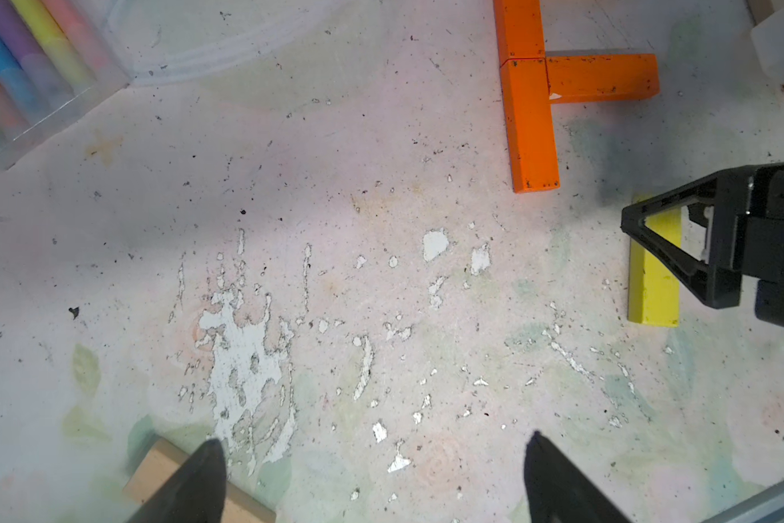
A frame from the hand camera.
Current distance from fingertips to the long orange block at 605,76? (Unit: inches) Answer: I estimate 11.6in.
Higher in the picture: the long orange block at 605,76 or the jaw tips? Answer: The long orange block at 605,76 is higher in the picture.
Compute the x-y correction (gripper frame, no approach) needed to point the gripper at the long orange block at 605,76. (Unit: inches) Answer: Move the gripper 6.7in to the right and 2.0in up.
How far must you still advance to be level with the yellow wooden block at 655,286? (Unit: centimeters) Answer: 16.7cm or so.
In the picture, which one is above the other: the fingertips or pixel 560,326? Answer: In the picture, pixel 560,326 is above the fingertips.
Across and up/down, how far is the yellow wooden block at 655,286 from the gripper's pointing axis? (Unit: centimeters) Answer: Move 20.4cm to the right and 7.4cm down.
